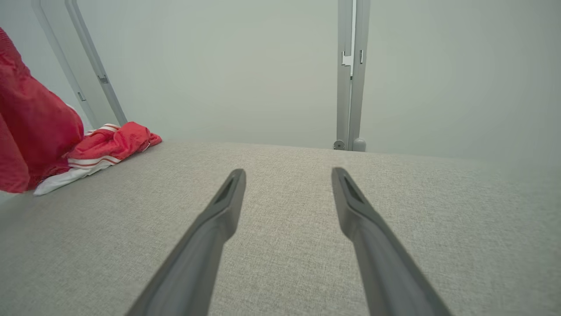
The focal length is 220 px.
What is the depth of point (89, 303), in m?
0.187
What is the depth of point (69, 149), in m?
0.375
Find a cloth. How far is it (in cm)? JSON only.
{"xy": [111, 143], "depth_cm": 43.7}
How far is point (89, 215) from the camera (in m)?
0.294
